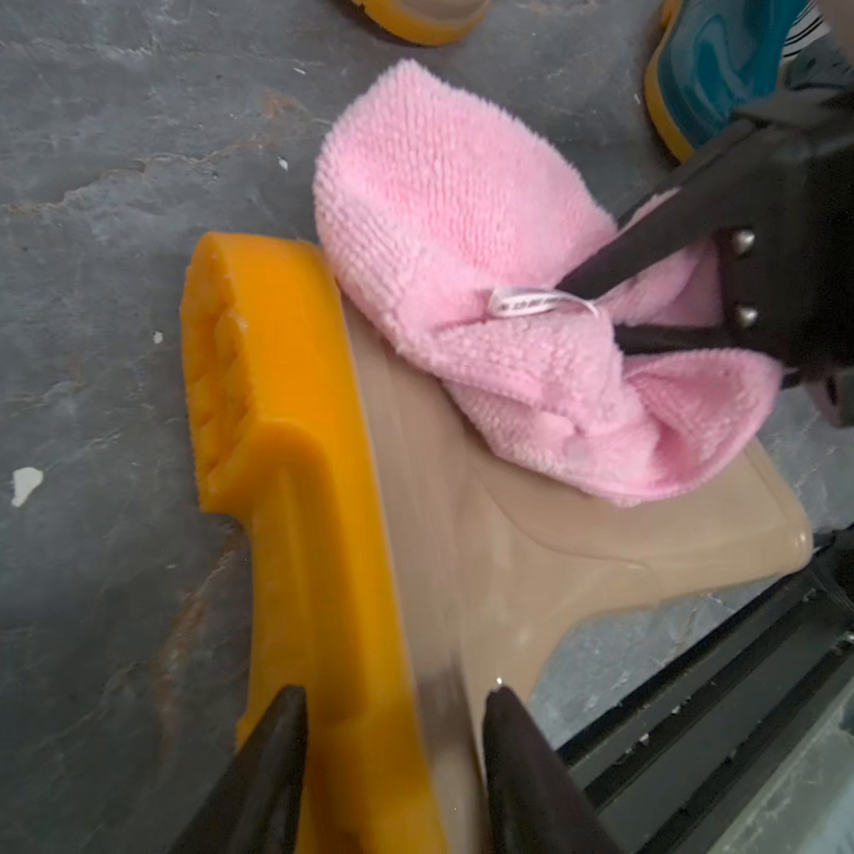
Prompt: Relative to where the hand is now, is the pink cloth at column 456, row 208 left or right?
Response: Right.

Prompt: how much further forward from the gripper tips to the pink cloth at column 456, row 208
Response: 3.8 inches.

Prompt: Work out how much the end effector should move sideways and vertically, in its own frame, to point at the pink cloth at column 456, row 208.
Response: Right: 0.7 inches, then up: 3.1 inches.

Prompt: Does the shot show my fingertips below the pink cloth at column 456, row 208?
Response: Yes.

